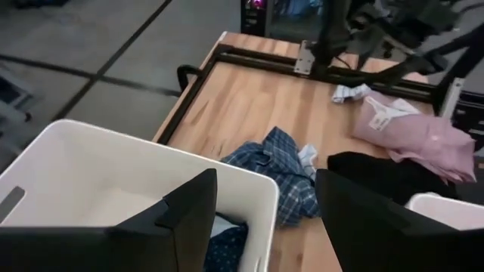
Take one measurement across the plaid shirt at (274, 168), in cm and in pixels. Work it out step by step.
Real size: about 21.5 cm
Opposite edges: (250, 142), (316, 215)
Size in pixels = sqrt((316 - 250)^2 + (215 - 142)^2) = 98 px
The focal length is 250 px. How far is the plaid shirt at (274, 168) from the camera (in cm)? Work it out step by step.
Depth = focal length * real size / size in pixels = 250 * 21.5 / 98 = 54.8 cm
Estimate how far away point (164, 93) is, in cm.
203.3
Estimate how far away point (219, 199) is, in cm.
46.7
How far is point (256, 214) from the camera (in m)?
0.443
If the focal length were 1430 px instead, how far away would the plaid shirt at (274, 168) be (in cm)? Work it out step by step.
Depth = focal length * real size / size in pixels = 1430 * 21.5 / 98 = 313.7 cm
